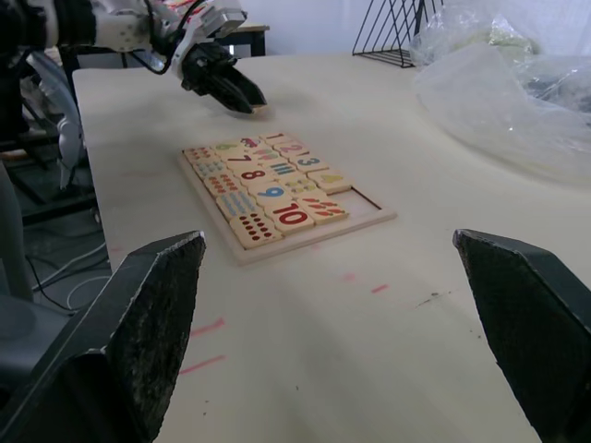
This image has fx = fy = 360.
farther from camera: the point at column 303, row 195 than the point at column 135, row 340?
Yes
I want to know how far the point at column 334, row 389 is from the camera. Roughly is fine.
It's 0.16 metres away.
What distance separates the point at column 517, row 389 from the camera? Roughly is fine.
I'd say 0.07 metres.
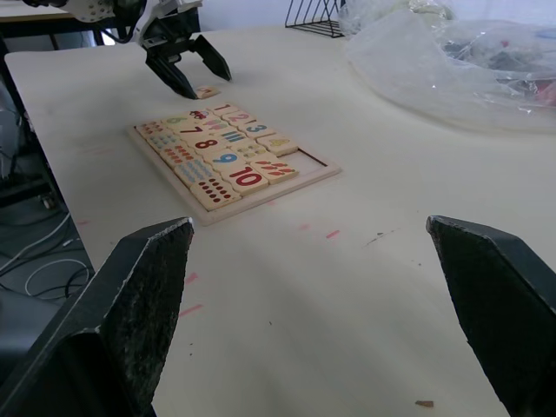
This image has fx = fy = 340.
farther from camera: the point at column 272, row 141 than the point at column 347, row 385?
Yes
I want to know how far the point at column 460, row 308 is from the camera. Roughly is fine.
It's 0.08 metres away.
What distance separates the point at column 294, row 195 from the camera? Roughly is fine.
I'd say 0.26 metres.
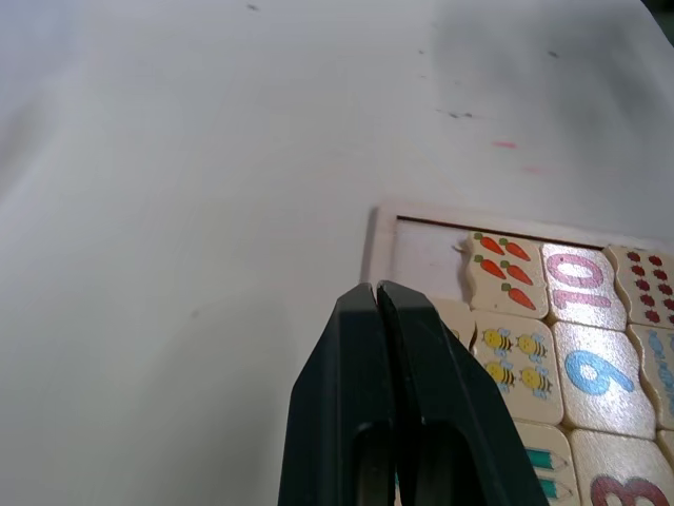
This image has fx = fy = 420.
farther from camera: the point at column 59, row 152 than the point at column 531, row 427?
Yes
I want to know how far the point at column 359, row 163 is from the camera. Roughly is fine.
It's 0.20 metres away.
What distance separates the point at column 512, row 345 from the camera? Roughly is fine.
I'd say 0.14 metres.
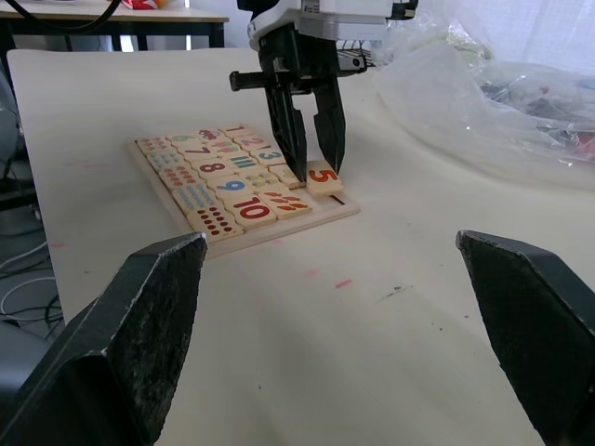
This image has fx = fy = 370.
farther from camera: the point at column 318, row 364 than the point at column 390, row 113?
No
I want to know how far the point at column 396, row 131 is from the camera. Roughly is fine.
It's 0.43 metres away.
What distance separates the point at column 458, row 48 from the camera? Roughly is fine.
I'd say 0.62 metres.
